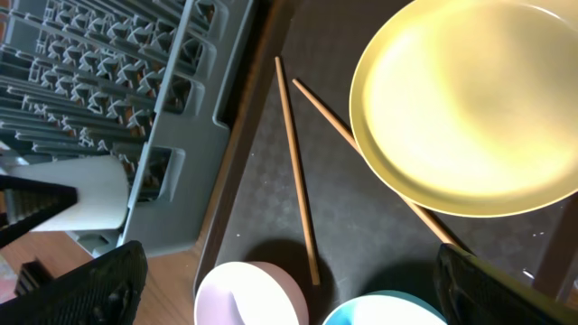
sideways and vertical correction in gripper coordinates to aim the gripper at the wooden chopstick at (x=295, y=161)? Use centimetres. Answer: 0.8 cm to the right, then 5.4 cm down
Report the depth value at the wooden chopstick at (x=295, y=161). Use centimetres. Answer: 30.3 cm
